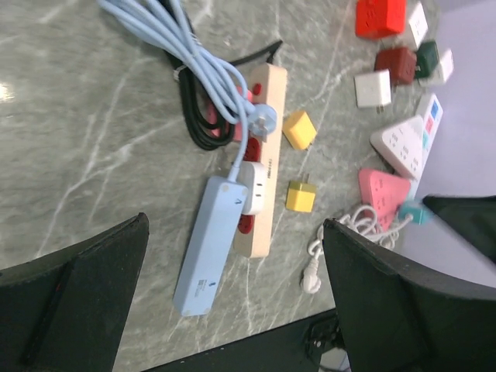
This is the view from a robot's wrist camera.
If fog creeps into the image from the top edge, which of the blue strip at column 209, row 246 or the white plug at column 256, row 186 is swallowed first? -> the white plug
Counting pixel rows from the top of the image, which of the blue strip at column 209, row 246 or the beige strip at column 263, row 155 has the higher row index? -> the blue strip
